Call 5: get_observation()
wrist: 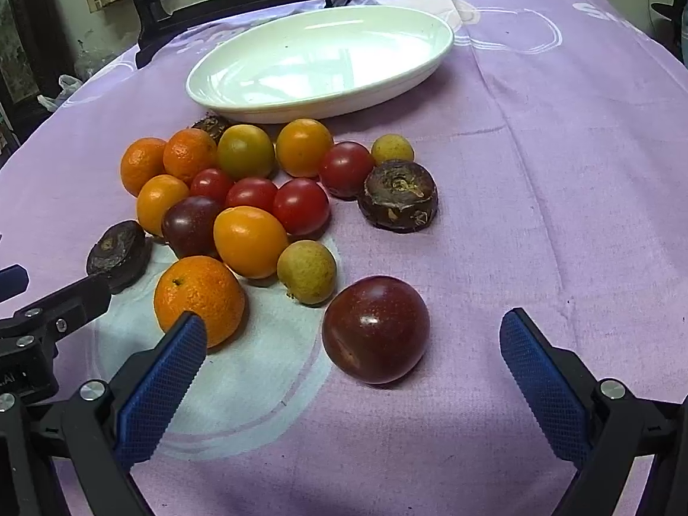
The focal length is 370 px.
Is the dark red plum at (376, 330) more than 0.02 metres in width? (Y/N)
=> Y.
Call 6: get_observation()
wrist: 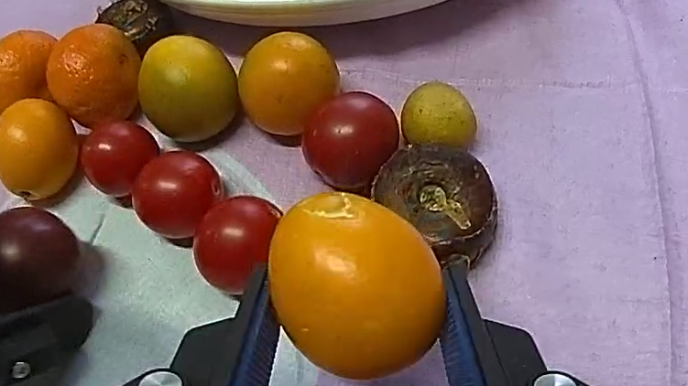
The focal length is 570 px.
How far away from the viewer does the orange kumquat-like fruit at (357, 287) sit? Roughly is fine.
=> Approximately 0.10 metres.
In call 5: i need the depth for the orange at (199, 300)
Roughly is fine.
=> Roughly 0.14 metres from the viewpoint.
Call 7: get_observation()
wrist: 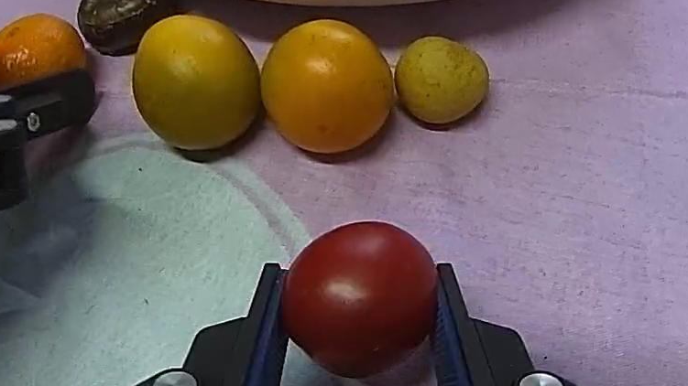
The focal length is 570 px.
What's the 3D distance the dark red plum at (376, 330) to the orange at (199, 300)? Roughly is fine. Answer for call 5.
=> Looks like 0.08 metres.
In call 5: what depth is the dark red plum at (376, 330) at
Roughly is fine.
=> Depth: 0.12 metres.
